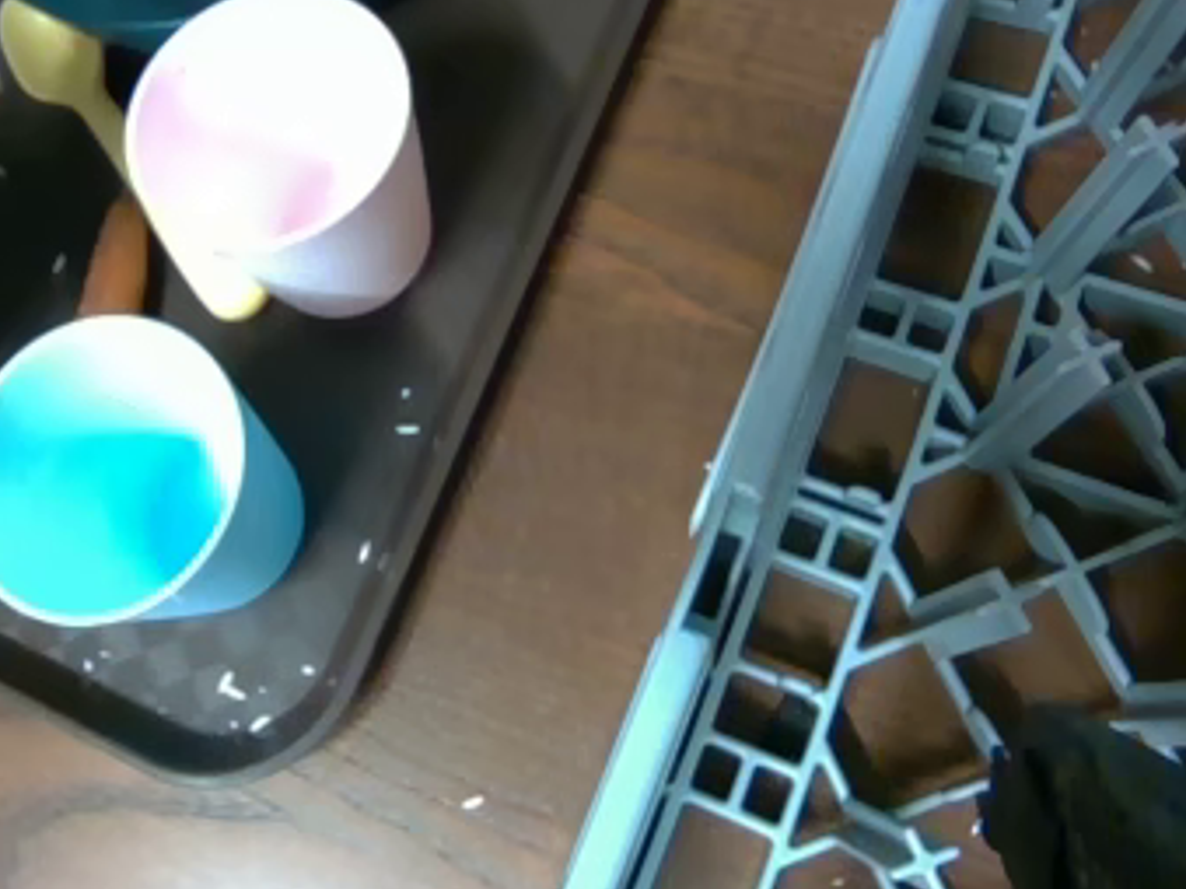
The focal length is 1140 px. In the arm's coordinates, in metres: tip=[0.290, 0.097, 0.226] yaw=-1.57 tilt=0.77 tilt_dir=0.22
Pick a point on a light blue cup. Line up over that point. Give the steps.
Light blue cup: pixel (131, 502)
Where the gripper would land: (604, 783)
Offset right in the image ≈ -0.135 m
Offset up in the image ≈ 0.079 m
Image right, in the arm's axes = (cos(yaw), sin(yaw)) = (cos(-1.57), sin(-1.57)) = (0.001, -1.000)
Image up, in the arm's axes = (-sin(yaw), cos(yaw)) = (1.000, 0.001)
Move = offset right × image right + offset up × image up = -0.135 × (0.001, -1.000) + 0.079 × (1.000, 0.001) = (0.079, 0.135) m
Target = tip + move = (0.290, 0.097) + (0.079, 0.135) = (0.369, 0.232) m
Distance to move = √(0.079² + 0.135²) = 0.156 m
Lined up before moving (within 0.02 m)? 0.156 ≥ 0.02, so no
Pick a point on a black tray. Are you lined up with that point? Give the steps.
Black tray: pixel (519, 12)
Where the gripper would land: (604, 783)
Offset right in the image ≈ -0.018 m
Offset up in the image ≈ 0.247 m
Image right, in the arm's axes = (cos(yaw), sin(yaw)) = (cos(-1.57), sin(-1.57)) = (0.001, -1.000)
Image up, in the arm's axes = (-sin(yaw), cos(yaw)) = (1.000, 0.001)
Move = offset right × image right + offset up × image up = -0.018 × (0.001, -1.000) + 0.247 × (1.000, 0.001) = (0.247, 0.018) m
Target = tip + move = (0.290, 0.097) + (0.247, 0.018) = (0.537, 0.115) m
Distance to move = √(0.247² + 0.018²) = 0.248 m
Lined up (within 0.02 m)? 0.248 ≥ 0.02, so no
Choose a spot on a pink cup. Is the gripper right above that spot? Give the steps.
Pink cup: pixel (271, 117)
Where the gripper would land: (604, 783)
Offset right in the image ≈ -0.086 m
Offset up in the image ≈ 0.186 m
Image right, in the arm's axes = (cos(yaw), sin(yaw)) = (cos(-1.57), sin(-1.57)) = (0.001, -1.000)
Image up, in the arm's axes = (-sin(yaw), cos(yaw)) = (1.000, 0.001)
Move = offset right × image right + offset up × image up = -0.086 × (0.001, -1.000) + 0.186 × (1.000, 0.001) = (0.186, 0.086) m
Target = tip + move = (0.290, 0.097) + (0.186, 0.086) = (0.476, 0.183) m
Distance to move = √(0.186² + 0.086²) = 0.205 m
Lined up (within 0.02 m)? 0.205 ≥ 0.02, so no
